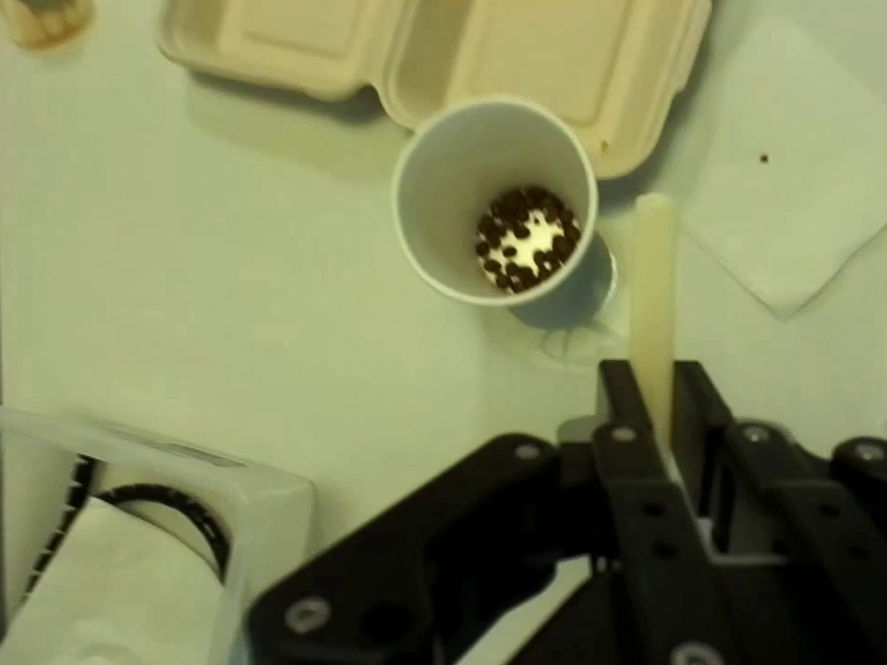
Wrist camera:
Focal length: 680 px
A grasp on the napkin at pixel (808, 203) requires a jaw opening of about 117 mm.
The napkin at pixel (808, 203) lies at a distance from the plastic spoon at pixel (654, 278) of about 249 mm.
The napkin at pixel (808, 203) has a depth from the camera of 374 mm.
